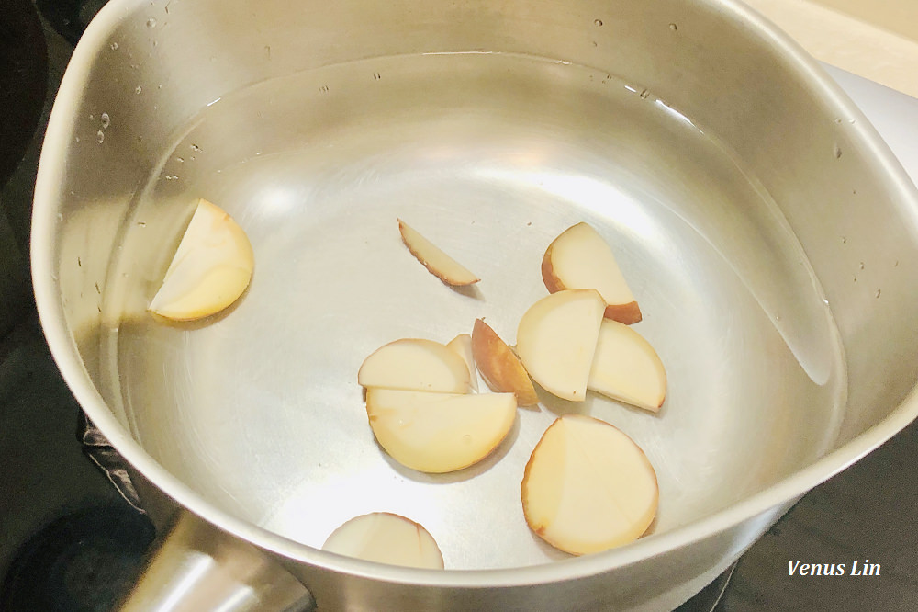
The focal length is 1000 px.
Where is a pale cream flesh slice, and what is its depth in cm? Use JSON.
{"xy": [438, 425], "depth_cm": 23.2}
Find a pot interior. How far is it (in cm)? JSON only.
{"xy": [498, 224], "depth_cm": 28.0}
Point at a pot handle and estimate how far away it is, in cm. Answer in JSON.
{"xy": [212, 574], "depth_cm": 17.5}
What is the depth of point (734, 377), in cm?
25.8
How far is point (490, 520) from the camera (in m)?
0.232
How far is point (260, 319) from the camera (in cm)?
26.1
